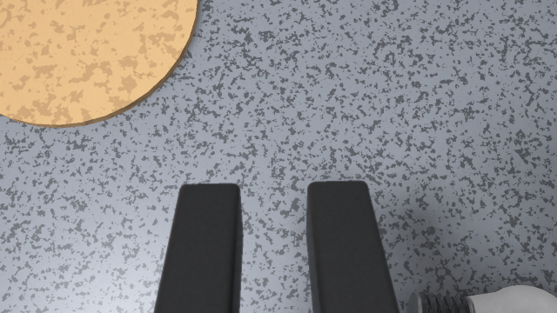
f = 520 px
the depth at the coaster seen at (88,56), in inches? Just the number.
7.7

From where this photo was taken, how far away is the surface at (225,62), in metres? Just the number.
0.199

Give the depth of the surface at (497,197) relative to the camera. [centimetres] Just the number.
18.5

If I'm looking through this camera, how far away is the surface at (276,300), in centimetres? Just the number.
17.7

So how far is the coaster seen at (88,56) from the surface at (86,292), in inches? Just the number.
3.4

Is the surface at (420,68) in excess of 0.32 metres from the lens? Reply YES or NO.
NO

